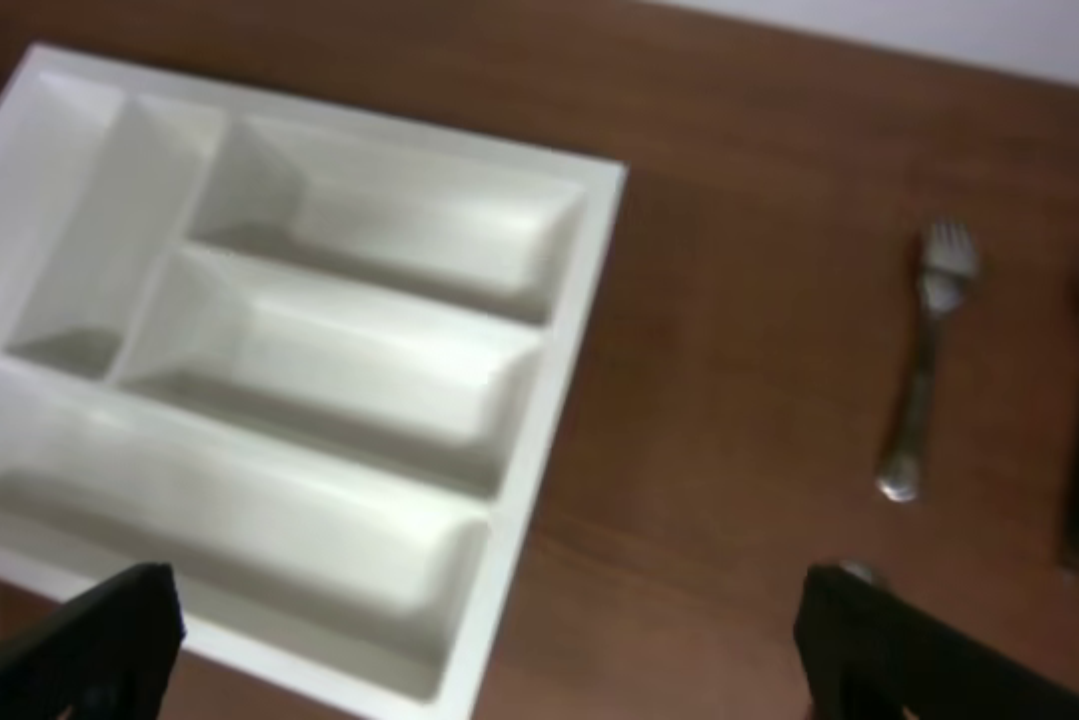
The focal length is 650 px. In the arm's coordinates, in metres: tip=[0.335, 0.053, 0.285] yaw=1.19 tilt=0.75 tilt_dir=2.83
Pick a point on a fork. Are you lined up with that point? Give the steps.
Fork: at (952, 261)
Going straight down, the gripper lands at: (517, 579)
Offset right in the picture ≈ 0.276 m
Offset up in the picture ≈ 0.190 m
Picture right, in the arm's axes = (cos(yaw), sin(yaw)) = (cos(1.19), sin(1.19)) = (0.372, 0.928)
Picture up, in the arm's axes = (-sin(yaw), cos(yaw)) = (-0.928, 0.372)
Move = offset right × picture right + offset up × picture up = 0.276 × (0.372, 0.928) + 0.190 × (-0.928, 0.372) = (-0.074, 0.327) m
Target = tip + move = (0.335, 0.053) + (-0.074, 0.327) = (0.261, 0.380) m
Distance to move = √((-0.074)² + 0.327²) = 0.335 m
Lined up (within 0.02 m)? 0.335 ≥ 0.02, so no
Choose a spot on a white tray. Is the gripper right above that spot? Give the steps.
White tray: at (218, 339)
Going straight down, the gripper lands at: (517, 579)
Offset right in the picture ≈ -0.201 m
Offset up in the picture ≈ 0.151 m
Picture right, in the arm's axes = (cos(yaw), sin(yaw)) = (cos(1.19), sin(1.19)) = (0.372, 0.928)
Picture up, in the arm's axes = (-sin(yaw), cos(yaw)) = (-0.928, 0.372)
Move = offset right × picture right + offset up × picture up = -0.201 × (0.372, 0.928) + 0.151 × (-0.928, 0.372) = (-0.215, -0.130) m
Target = tip + move = (0.335, 0.053) + (-0.215, -0.130) = (0.120, -0.077) m
Distance to move = √((-0.215)² + (-0.130)²) = 0.251 m
Lined up (within 0.02 m)? 0.251 ≥ 0.02, so no
